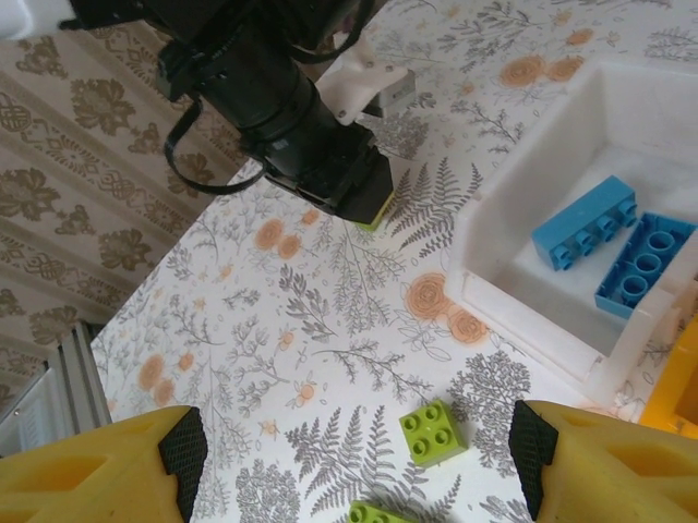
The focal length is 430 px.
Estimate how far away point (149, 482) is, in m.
0.070
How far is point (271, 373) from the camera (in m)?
0.385
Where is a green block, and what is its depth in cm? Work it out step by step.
Location: (430, 429)
Edge pixels: (408, 446), (455, 423)
Apparent size = √((455 - 408)² + (446 - 423)²) = 52 px
Physical size ≈ 3.3 cm
Depth = focal length × physical size / apparent size = 430 × 3.3 / 52 = 27.3 cm
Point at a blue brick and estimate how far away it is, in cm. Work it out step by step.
Location: (590, 222)
Edge pixels: (572, 202), (600, 243)
Apparent size = √((600 - 572)² + (243 - 202)²) = 50 px
Physical size ≈ 3.4 cm
Depth = focal length × physical size / apparent size = 430 × 3.4 / 50 = 29.2 cm
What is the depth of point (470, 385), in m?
0.291
